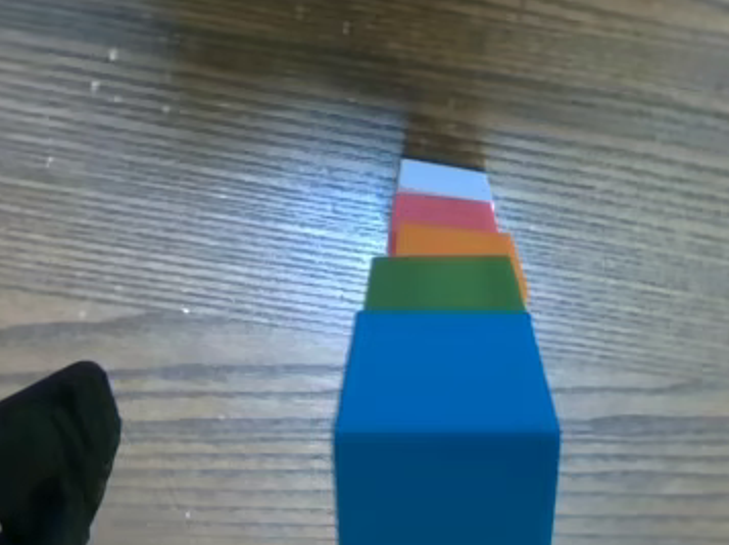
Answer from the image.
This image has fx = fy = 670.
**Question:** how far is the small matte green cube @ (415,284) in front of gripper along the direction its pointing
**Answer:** The forward distance from the fingertips along the gripper's axis to the small matte green cube @ (415,284) is 1.0 in.

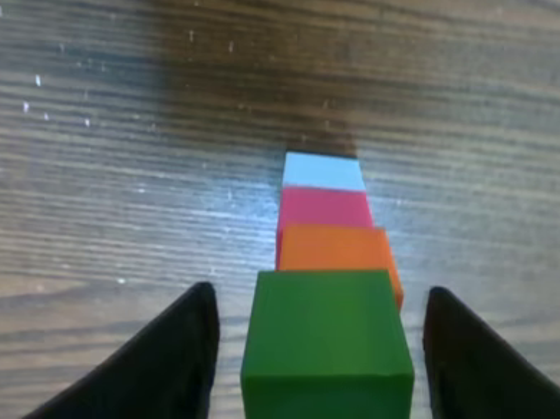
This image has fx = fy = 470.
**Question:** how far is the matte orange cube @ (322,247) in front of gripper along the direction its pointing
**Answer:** The forward distance from the fingertips along the gripper's axis to the matte orange cube @ (322,247) is 0.6 in.

